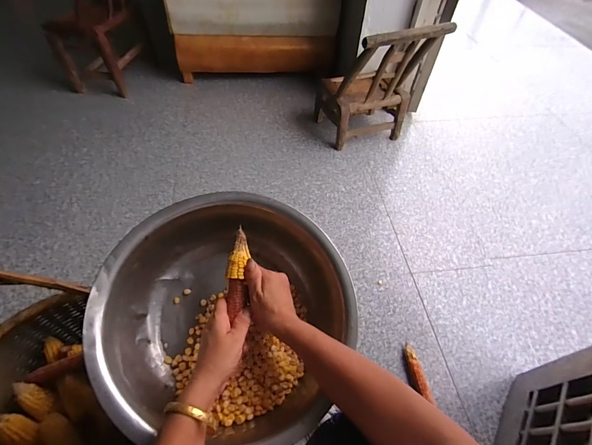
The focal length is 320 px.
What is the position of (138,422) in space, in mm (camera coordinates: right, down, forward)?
(-178, 226, 359)

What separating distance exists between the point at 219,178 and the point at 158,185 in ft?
0.72

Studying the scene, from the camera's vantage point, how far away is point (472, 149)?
1.36 m

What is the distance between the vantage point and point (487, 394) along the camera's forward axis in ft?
2.63

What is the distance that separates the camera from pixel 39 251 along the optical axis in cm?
97.9

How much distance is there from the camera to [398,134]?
1358 mm

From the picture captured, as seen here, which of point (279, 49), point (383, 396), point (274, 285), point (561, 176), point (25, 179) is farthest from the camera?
point (279, 49)

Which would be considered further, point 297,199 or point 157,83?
point 157,83

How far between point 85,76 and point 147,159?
56.2 centimetres

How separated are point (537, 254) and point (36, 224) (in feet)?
5.42

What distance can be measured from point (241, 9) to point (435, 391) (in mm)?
1516

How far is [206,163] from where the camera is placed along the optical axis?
1245 mm

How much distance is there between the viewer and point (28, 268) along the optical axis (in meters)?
0.94

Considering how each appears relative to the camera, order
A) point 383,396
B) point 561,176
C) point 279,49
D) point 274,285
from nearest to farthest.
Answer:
point 383,396, point 274,285, point 561,176, point 279,49

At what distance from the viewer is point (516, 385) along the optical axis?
78.8cm

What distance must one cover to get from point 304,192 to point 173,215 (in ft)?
2.57

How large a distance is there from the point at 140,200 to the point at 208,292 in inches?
29.53

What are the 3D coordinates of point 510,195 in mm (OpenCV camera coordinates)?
(812, -101, 1208)

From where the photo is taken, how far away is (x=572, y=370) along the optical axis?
2.097ft

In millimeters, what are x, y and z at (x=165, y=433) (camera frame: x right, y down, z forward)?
(-131, 212, 318)

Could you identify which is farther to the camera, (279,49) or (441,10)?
(279,49)

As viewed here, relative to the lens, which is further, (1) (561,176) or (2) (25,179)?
(1) (561,176)

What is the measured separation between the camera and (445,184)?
1.25 meters
